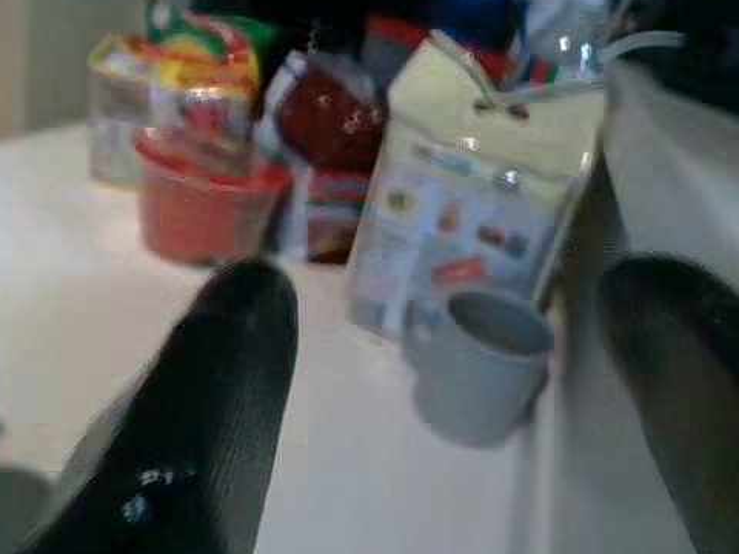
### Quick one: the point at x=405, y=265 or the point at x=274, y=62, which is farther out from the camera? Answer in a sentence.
In terms of distance to the camera, between the point at x=274, y=62 and the point at x=405, y=265 the larger belongs to the point at x=274, y=62.

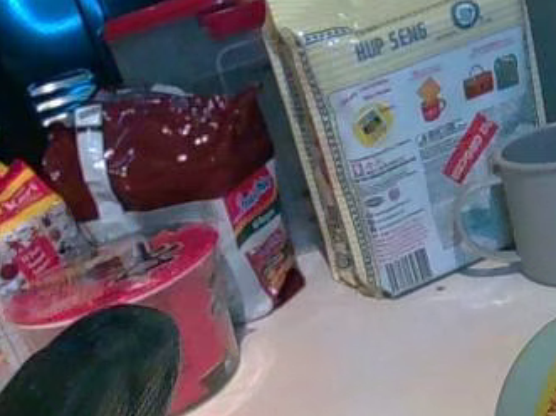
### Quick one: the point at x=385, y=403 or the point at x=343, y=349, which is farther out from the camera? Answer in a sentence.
In terms of distance to the camera, between the point at x=343, y=349 and the point at x=385, y=403 the larger belongs to the point at x=343, y=349.

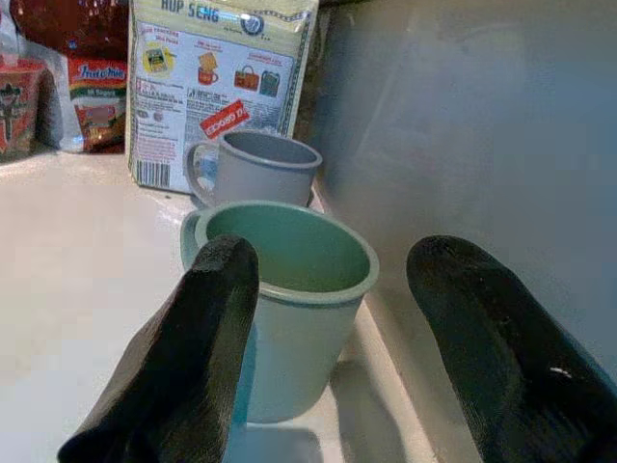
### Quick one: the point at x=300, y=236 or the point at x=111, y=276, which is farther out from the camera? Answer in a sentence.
In terms of distance to the camera, between the point at x=111, y=276 and the point at x=300, y=236 the larger belongs to the point at x=111, y=276.

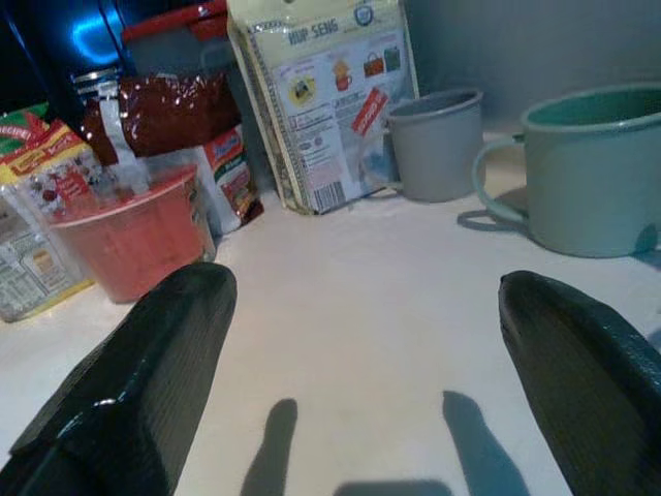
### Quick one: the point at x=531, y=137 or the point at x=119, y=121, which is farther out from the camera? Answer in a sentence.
In terms of distance to the camera, between the point at x=119, y=121 and the point at x=531, y=137 the larger belongs to the point at x=119, y=121.

